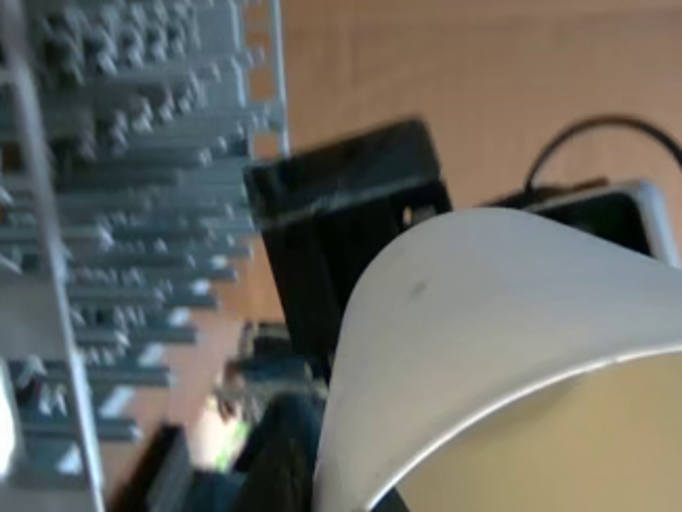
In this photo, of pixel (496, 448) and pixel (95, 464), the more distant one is pixel (95, 464).
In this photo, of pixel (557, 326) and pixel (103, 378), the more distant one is pixel (103, 378).
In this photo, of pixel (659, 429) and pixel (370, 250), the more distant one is pixel (370, 250).
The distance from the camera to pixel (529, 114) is 34 inches.
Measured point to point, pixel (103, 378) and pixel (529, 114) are 26 inches apart.
